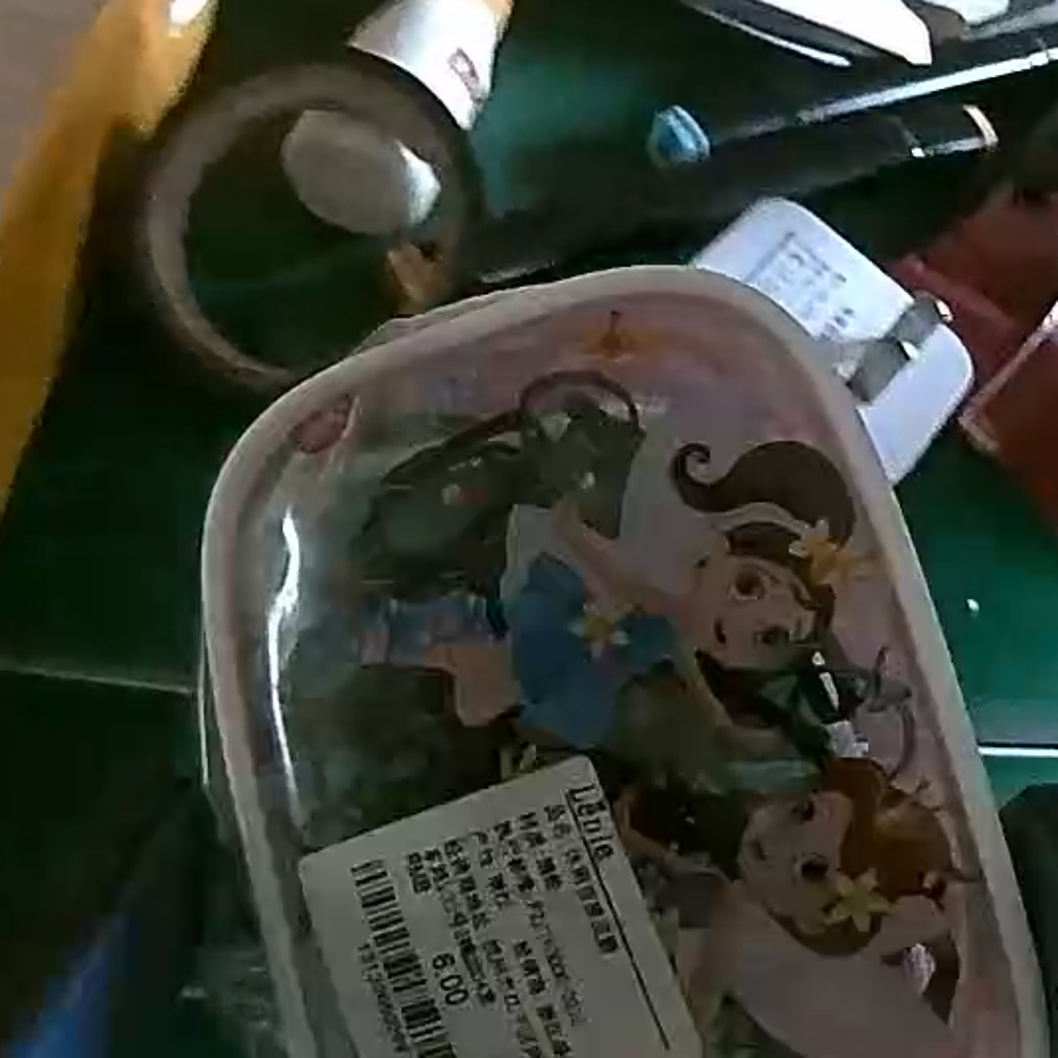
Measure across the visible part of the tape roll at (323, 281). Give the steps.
Real size ≈ 5.5 cm
Edges: (145, 291), (457, 124)
Size in pixels = √((457 - 145)² + (291 - 124)²) = 354 px
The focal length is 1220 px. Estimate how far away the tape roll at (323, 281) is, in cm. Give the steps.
Distance from the camera = focal length · real size / size in pixels = 1220 · 5.5 / 354 = 19.0 cm
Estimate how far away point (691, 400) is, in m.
0.116
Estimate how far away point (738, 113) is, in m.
0.239
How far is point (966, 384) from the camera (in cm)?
20.7
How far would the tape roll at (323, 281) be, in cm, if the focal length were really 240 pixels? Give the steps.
Distance from the camera = focal length · real size / size in pixels = 240 · 5.5 / 354 = 3.7 cm
